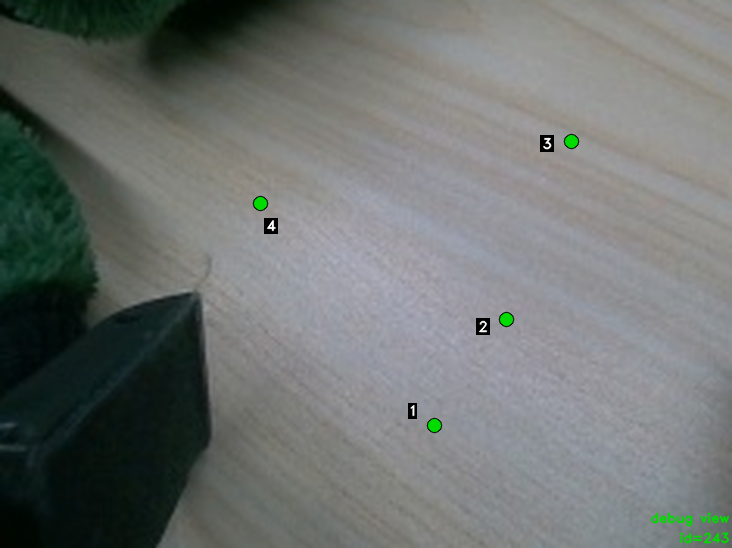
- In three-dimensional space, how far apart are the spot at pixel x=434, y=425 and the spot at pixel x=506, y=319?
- 21 millimetres
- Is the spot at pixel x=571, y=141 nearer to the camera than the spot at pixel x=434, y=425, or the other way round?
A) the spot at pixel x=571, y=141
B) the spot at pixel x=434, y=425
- B) the spot at pixel x=434, y=425
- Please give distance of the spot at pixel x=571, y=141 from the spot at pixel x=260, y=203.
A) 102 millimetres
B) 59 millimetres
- B) 59 millimetres
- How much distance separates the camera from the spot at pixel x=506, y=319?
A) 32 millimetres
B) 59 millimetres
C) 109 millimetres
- C) 109 millimetres
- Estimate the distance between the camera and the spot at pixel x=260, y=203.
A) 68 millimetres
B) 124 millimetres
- B) 124 millimetres
